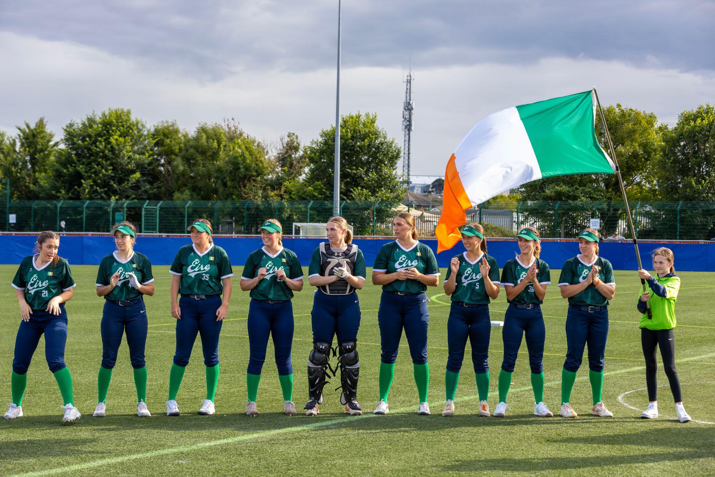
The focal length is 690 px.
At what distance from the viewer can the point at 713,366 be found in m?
9.23

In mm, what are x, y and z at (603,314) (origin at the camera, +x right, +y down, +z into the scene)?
(2464, 760, 6871)

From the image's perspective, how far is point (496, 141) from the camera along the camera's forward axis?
7.41 meters

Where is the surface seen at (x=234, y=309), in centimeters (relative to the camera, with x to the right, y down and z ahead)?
(-281, 161, 1562)

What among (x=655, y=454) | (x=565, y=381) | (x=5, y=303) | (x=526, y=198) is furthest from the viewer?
(x=526, y=198)

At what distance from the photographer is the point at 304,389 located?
805cm

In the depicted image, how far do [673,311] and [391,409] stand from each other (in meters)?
2.98

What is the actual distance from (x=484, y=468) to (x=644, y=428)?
6.73 ft

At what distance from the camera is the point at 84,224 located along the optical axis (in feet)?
118

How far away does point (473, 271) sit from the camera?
6.89 metres

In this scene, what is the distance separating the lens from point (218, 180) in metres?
54.5

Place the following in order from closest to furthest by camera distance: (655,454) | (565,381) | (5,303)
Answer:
(655,454) < (565,381) < (5,303)

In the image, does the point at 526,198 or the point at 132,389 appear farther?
the point at 526,198

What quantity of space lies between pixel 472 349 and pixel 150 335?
686 centimetres

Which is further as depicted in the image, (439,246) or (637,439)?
(439,246)

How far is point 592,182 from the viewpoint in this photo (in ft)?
154

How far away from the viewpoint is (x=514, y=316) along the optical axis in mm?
6883

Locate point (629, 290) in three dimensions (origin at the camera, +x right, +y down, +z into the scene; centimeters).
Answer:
(814, 156, 2052)

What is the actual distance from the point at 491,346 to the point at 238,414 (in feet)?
17.2

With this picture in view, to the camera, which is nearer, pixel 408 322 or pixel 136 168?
pixel 408 322

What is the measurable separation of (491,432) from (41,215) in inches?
1408

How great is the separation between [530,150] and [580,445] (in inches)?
123

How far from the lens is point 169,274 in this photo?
25.6 metres
